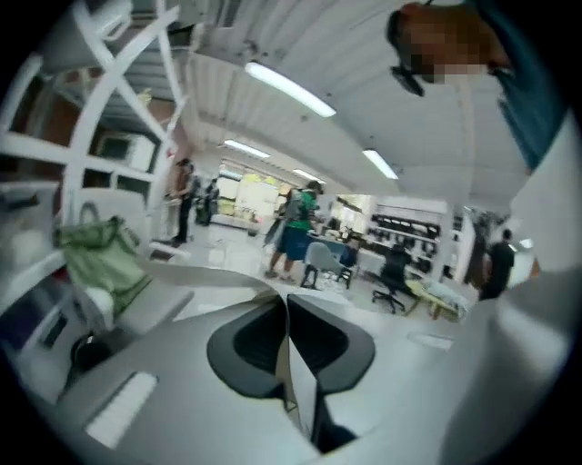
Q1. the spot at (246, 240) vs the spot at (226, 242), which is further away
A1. the spot at (246, 240)

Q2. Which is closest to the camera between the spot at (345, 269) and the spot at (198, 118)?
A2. the spot at (345, 269)

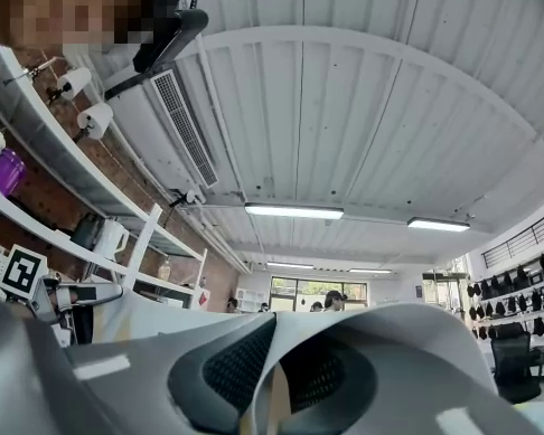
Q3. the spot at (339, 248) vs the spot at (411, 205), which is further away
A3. the spot at (339, 248)

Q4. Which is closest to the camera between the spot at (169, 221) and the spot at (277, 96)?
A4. the spot at (277, 96)

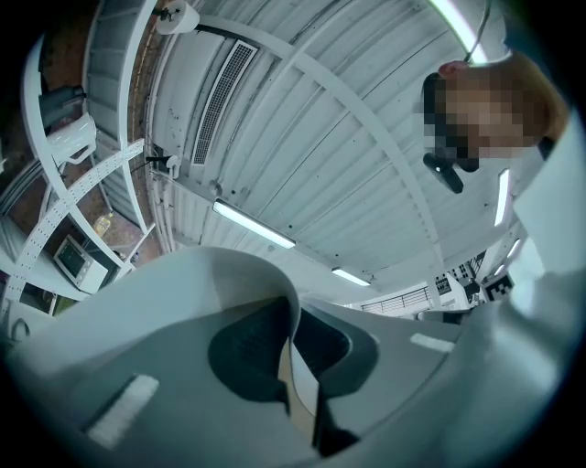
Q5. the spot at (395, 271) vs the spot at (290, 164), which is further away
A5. the spot at (395, 271)

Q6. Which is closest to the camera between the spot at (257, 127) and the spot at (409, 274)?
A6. the spot at (257, 127)

